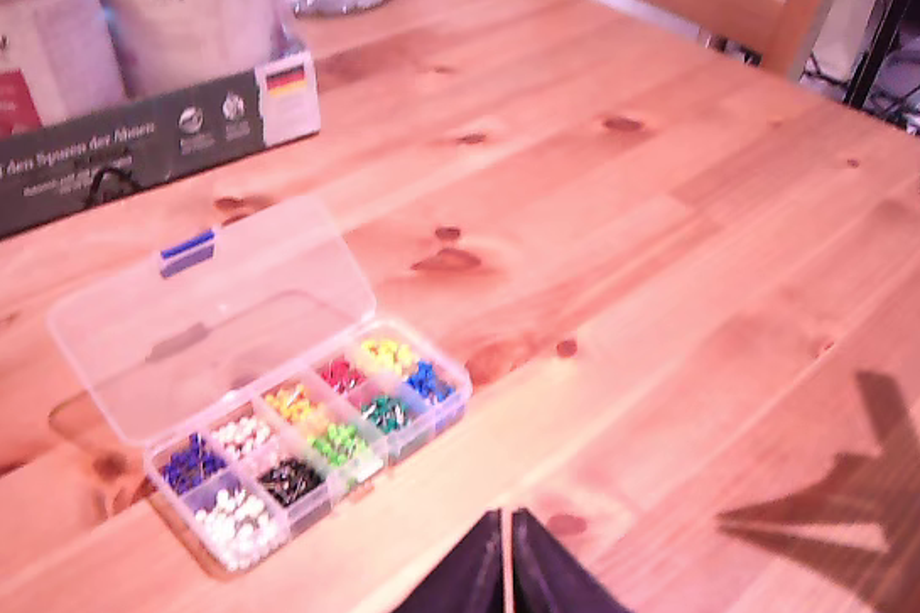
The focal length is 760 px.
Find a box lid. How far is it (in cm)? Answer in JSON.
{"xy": [183, 328], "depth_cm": 36.7}
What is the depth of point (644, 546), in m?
0.301
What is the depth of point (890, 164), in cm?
51.6
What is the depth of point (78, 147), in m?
0.408
